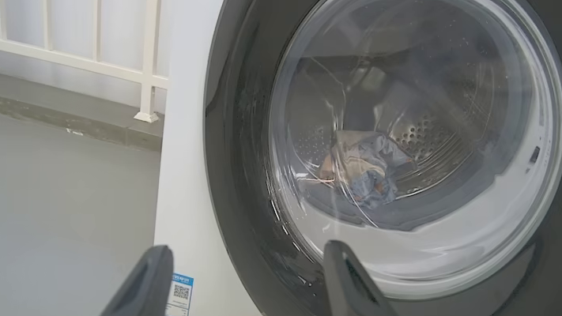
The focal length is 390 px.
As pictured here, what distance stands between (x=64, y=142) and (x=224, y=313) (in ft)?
2.86

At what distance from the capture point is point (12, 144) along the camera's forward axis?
1094 mm

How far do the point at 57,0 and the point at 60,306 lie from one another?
3.091 feet

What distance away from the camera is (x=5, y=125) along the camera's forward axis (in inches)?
47.20

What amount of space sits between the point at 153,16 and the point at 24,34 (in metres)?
0.44

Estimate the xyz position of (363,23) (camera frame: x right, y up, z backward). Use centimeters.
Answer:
(9.4, 15.5, -46.4)

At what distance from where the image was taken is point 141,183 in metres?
1.06

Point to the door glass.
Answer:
(362, 164)

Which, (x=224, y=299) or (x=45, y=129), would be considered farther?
(x=45, y=129)

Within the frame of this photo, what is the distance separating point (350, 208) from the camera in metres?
0.55

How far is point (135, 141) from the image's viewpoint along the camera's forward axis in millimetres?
1224

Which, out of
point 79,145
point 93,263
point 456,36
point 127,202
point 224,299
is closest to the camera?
point 456,36

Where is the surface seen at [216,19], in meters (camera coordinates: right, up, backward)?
(-0.074, 0.157, -0.447)

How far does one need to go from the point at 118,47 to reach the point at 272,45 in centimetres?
92.1

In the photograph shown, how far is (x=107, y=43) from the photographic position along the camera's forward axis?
1190 mm

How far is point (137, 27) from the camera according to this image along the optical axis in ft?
3.84

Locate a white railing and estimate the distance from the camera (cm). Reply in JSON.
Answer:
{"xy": [47, 5], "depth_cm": 112.0}

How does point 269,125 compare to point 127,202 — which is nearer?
point 269,125

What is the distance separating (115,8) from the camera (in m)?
1.15
